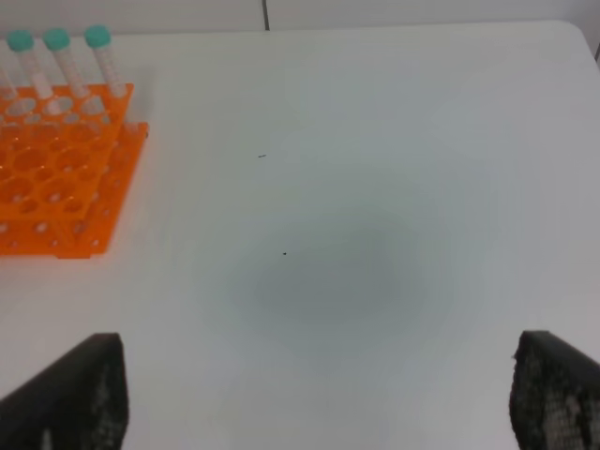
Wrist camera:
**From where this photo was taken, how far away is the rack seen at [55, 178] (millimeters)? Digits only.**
471

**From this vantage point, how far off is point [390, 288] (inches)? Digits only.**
17.6

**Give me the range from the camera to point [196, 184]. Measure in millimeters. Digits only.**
529

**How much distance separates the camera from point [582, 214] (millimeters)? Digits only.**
490

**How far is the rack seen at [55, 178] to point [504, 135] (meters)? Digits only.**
0.410

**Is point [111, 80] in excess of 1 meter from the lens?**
No.

